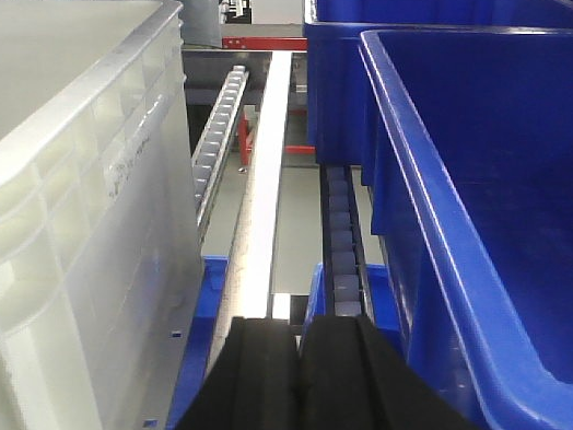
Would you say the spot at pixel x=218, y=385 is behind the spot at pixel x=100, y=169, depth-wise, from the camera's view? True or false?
false
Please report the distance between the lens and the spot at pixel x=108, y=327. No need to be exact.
about 27 cm
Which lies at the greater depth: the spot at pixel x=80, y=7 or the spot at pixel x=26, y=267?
the spot at pixel x=80, y=7
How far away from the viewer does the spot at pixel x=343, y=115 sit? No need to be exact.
about 63 cm
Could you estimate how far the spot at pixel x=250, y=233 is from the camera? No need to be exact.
about 48 cm
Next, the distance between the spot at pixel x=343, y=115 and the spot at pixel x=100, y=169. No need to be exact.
about 43 cm
